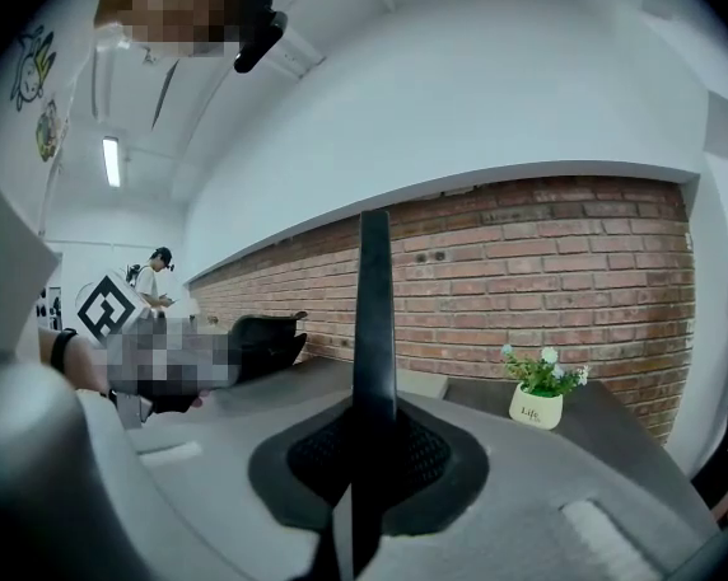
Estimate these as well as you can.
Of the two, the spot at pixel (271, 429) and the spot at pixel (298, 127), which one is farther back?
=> That's the spot at pixel (298, 127).
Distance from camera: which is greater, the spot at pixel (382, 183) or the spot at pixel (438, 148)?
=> I'd go with the spot at pixel (382, 183).
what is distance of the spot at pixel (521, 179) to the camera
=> Maybe 47.8 cm.
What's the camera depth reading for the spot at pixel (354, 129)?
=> Around 68.7 cm.
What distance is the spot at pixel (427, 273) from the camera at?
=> The depth is 67.0 cm.
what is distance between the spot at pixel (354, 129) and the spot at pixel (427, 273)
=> Best guess: 69.0 cm.
